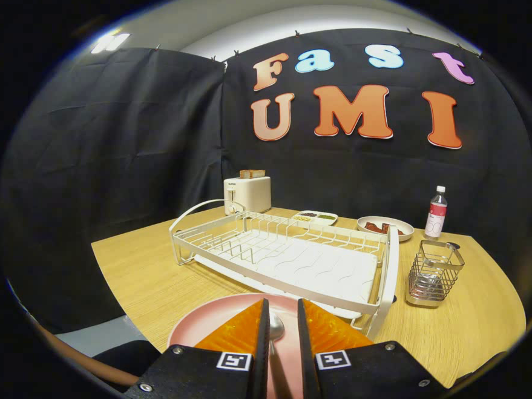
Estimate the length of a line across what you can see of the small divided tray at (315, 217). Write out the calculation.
Actual size ≈ 15.1 cm
Opposite edges: (297, 213), (336, 220)
Apparent size = √((336 − 297)² + (220 − 213)²) = 40 px
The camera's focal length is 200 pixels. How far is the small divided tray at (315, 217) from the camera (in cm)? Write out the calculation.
Distance = focal length × actual size / apparent size = 200 × 15.1 / 40 = 75.5 cm
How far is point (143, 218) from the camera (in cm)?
86.2
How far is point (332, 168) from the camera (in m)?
0.827
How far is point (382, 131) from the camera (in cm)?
65.3
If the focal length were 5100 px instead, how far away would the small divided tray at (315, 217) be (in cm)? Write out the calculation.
Distance = focal length × actual size / apparent size = 5100 × 15.1 / 40 = 1925.2 cm
